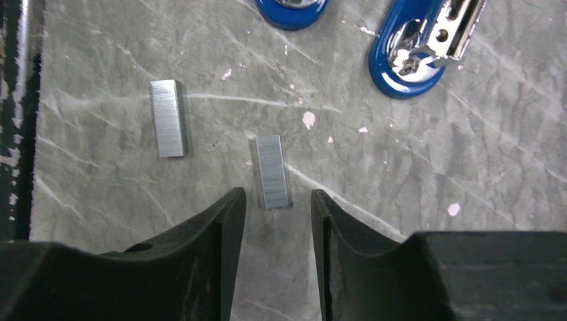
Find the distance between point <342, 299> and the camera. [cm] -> 6.5 centimetres
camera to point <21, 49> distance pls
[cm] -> 13.8 centimetres
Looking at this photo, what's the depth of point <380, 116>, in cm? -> 15.0 centimetres
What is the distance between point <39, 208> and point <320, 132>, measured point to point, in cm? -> 15.3 centimetres
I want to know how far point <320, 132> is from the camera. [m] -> 0.150 metres
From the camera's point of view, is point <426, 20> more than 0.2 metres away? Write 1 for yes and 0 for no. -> 0
